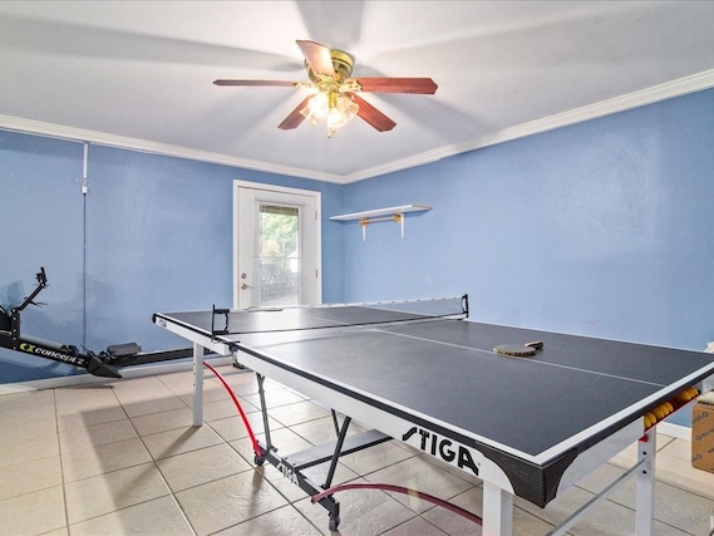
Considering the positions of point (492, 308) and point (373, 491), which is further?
point (492, 308)

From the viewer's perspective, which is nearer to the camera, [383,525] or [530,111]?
[383,525]

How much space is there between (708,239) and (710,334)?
62cm

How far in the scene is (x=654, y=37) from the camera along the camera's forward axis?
212 cm

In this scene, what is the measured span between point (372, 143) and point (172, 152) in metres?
2.14

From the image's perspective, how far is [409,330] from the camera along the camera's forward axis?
217cm

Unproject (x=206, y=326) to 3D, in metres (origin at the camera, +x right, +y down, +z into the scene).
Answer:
(-0.82, 0.32, 2.11)

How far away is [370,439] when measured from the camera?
2.04 m

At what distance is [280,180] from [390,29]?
314 cm

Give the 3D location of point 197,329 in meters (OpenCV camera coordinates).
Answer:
(-0.83, 0.32, 2.02)

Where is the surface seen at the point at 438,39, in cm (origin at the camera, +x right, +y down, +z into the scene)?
(46, -128, 215)

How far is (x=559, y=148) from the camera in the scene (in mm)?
3257

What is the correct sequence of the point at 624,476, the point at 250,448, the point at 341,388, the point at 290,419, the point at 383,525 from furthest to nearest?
the point at 290,419 > the point at 250,448 > the point at 383,525 > the point at 624,476 > the point at 341,388

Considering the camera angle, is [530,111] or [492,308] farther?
[492,308]

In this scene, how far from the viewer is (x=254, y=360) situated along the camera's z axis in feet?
5.05

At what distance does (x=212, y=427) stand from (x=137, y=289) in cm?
194

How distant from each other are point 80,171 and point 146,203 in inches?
24.0

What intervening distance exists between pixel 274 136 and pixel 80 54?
1.67 m

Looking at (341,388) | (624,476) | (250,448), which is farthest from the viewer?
(250,448)

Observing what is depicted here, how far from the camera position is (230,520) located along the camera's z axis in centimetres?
177

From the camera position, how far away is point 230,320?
8.04 ft

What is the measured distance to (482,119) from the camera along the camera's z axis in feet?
10.9

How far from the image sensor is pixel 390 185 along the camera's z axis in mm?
4844
